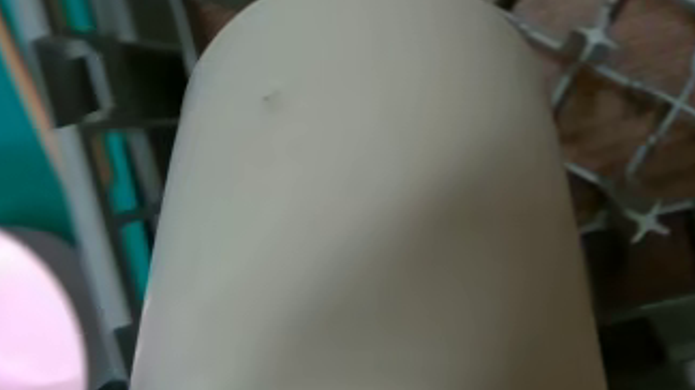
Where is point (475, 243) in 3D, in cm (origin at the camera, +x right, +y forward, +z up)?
(1.4, 7.8, -0.5)

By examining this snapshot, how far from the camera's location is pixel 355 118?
8.9 centimetres

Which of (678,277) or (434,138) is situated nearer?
(434,138)

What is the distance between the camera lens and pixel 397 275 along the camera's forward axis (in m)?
0.073

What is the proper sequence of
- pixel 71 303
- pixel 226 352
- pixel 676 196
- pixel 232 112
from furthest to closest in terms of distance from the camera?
pixel 71 303 → pixel 676 196 → pixel 232 112 → pixel 226 352

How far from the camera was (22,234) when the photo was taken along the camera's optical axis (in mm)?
309

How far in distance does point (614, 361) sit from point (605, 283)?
1.74 inches

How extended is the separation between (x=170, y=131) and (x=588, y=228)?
167 millimetres

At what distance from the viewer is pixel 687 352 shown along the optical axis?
221 mm

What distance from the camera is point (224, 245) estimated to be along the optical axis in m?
0.081

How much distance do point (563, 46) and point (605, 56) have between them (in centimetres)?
1.7

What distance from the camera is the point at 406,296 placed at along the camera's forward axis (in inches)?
2.80

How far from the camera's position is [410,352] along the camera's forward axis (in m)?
0.067

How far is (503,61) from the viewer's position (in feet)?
0.344

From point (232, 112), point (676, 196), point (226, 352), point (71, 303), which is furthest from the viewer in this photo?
point (71, 303)

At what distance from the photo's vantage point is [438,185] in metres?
0.082

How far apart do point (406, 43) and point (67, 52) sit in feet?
0.532

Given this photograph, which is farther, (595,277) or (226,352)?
(595,277)

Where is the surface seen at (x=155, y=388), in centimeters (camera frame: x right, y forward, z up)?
(-2.0, 7.6, -2.1)

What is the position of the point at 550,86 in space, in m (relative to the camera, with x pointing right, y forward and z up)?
(0.080, 0.271, 0.043)

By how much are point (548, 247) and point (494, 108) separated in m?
0.022

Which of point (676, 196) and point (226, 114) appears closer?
point (226, 114)
